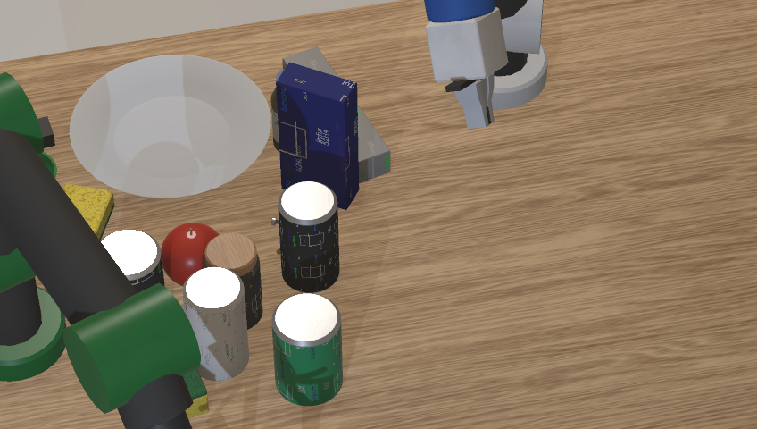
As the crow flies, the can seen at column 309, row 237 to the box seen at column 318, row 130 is 0.5 feet.
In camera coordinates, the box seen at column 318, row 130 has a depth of 8.8 feet.
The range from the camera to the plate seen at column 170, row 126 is 9.3 feet.
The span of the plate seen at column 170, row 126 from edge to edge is 0.8 feet.
